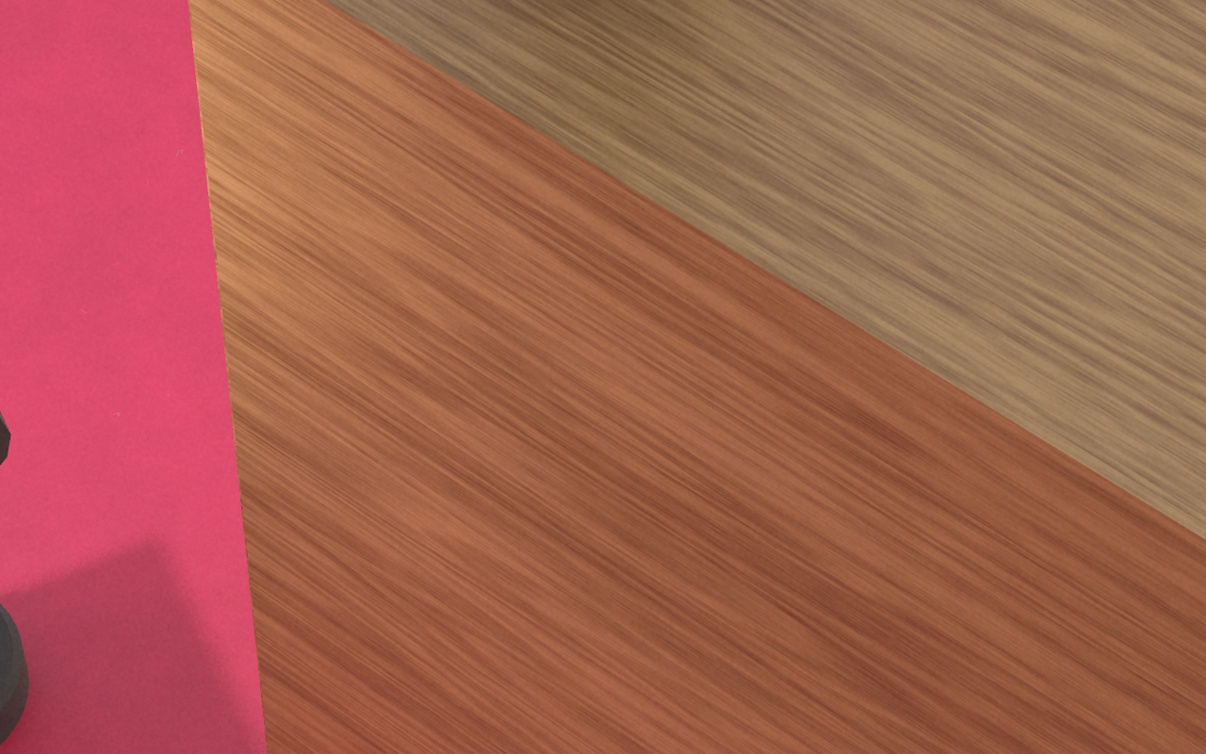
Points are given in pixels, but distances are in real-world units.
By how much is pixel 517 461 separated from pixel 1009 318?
24.1cm

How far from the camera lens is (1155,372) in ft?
2.88

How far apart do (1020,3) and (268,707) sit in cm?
58.4

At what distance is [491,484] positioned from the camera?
1099 mm

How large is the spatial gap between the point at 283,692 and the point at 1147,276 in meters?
0.58

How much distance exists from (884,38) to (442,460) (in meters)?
0.26

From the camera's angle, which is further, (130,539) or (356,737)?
(130,539)

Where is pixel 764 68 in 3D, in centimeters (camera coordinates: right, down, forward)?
(4.8, -9.2, 93.4)

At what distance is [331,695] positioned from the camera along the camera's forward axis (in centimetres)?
133.5

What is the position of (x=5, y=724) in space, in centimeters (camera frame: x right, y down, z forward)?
(-28.1, 16.3, 146.8)

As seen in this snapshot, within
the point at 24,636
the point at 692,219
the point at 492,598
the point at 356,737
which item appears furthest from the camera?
the point at 24,636

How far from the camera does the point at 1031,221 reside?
0.91 meters

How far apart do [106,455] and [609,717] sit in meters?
0.48

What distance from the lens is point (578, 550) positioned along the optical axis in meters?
1.09

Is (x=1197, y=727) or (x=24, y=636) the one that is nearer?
(x=1197, y=727)

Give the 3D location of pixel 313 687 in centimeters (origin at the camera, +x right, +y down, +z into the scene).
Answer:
(-12.5, 13.4, 134.2)

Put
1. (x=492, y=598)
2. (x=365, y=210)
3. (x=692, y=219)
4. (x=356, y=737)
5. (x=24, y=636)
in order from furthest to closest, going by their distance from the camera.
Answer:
(x=24, y=636)
(x=356, y=737)
(x=492, y=598)
(x=365, y=210)
(x=692, y=219)

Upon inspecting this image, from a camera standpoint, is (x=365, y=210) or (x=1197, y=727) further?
(x=365, y=210)

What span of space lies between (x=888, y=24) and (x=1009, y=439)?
145 millimetres

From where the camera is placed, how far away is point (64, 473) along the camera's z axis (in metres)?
1.56

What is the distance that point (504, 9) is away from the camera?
94.2 centimetres

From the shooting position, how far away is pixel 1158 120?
929 mm

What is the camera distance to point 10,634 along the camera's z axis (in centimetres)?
147.4
